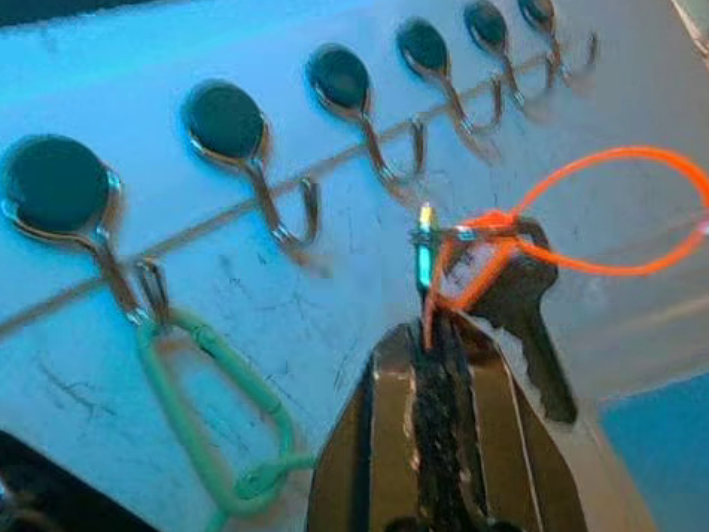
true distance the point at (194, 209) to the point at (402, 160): 7.0 cm
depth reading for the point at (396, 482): 7.4 cm
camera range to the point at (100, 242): 12.1 cm
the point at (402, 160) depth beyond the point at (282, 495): 5.0 cm
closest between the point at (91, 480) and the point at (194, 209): The point at (91, 480)
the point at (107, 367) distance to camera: 11.7 cm
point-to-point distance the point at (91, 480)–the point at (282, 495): 3.9 cm
